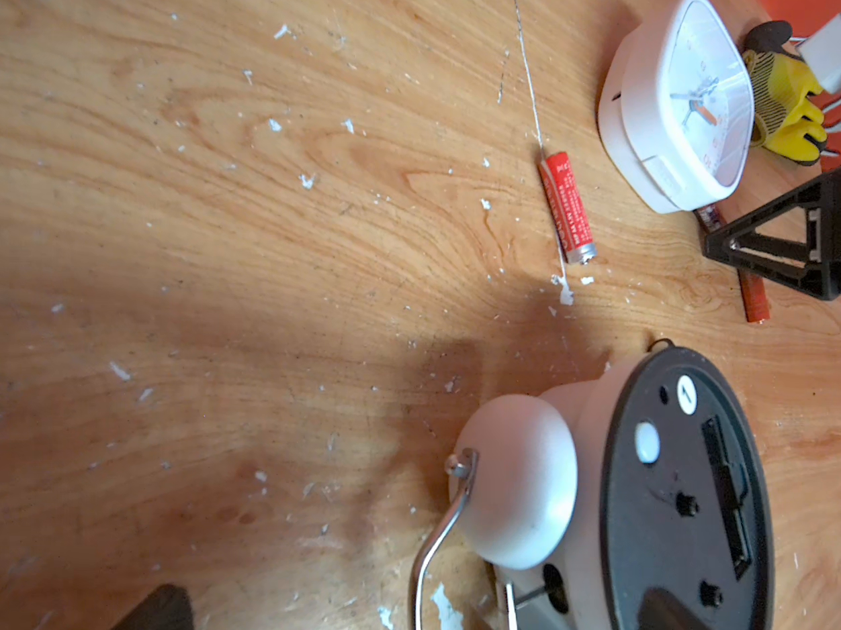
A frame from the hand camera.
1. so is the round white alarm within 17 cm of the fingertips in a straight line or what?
nope
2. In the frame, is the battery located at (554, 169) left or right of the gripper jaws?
right
